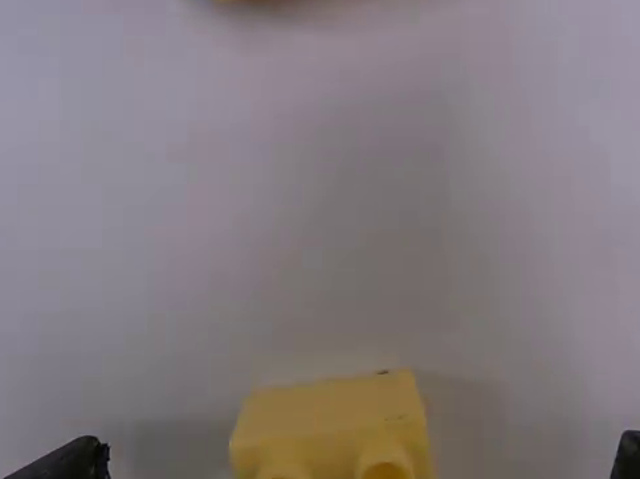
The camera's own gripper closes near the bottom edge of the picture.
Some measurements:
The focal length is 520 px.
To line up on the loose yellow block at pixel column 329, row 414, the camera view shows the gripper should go up.
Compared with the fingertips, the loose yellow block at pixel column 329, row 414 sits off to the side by 5 mm left.
